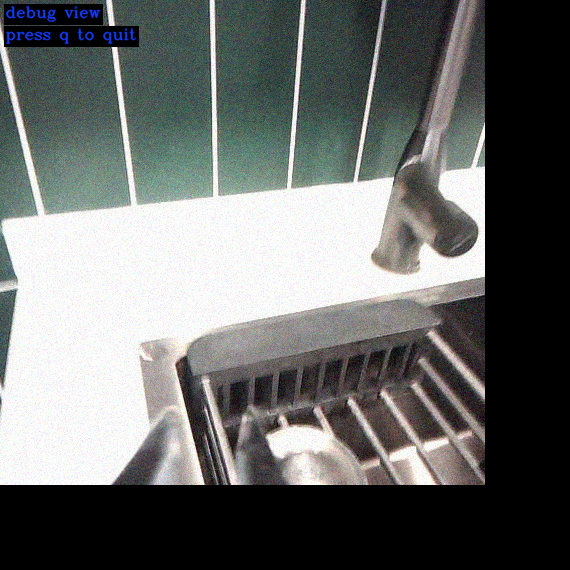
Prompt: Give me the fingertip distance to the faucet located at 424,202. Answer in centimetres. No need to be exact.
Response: 33

